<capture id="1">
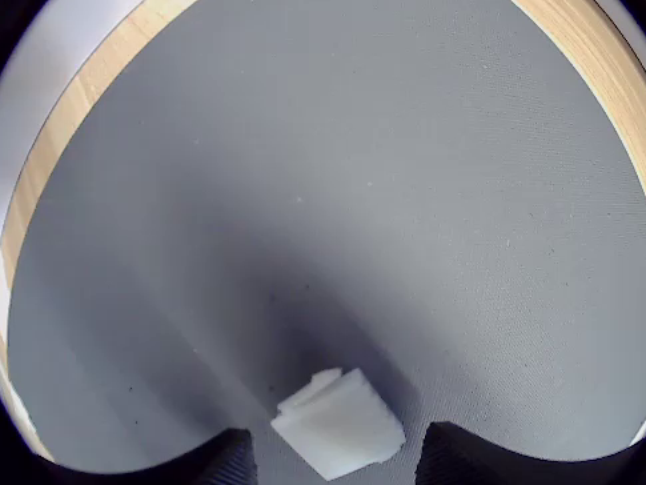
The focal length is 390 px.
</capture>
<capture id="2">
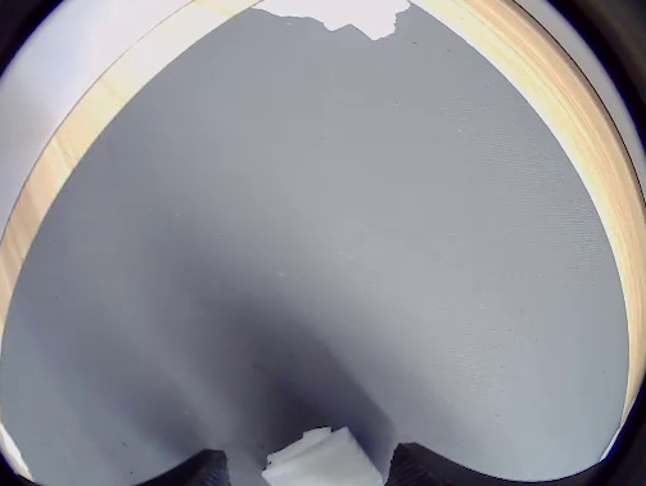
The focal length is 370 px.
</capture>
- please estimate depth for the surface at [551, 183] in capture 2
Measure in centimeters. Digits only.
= 9
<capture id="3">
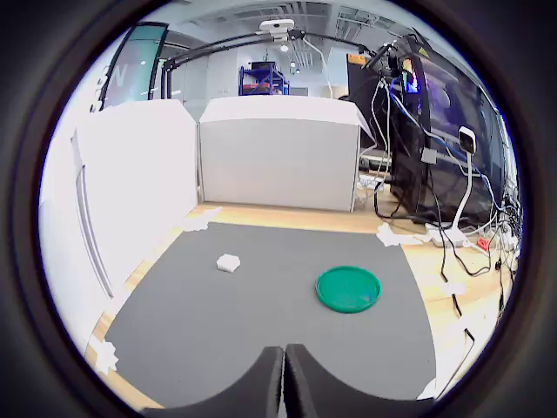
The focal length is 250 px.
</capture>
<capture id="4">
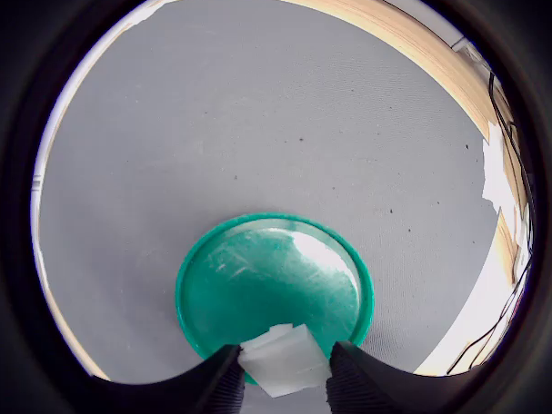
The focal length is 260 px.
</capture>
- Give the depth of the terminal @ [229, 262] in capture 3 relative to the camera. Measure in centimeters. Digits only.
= 33
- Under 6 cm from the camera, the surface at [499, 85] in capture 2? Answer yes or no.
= no
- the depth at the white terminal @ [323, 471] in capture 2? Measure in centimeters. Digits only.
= 7
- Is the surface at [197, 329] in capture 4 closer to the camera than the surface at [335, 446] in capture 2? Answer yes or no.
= no
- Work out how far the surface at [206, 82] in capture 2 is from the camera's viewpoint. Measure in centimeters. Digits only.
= 9
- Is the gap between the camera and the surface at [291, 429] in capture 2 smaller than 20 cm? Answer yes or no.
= yes
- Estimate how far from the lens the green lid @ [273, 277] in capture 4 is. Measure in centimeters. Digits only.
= 10
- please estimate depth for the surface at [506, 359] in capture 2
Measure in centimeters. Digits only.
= 8
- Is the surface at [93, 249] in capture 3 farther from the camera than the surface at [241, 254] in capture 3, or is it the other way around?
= surface at [241, 254] in capture 3
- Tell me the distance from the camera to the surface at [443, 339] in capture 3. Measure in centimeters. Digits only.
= 17
